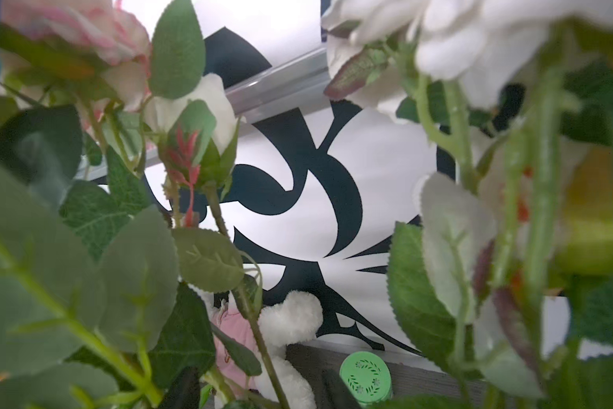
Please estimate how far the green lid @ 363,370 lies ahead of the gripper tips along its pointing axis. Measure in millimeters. 187 mm
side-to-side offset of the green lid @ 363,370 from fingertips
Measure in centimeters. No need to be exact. Right 13 cm
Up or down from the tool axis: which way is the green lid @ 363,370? Down
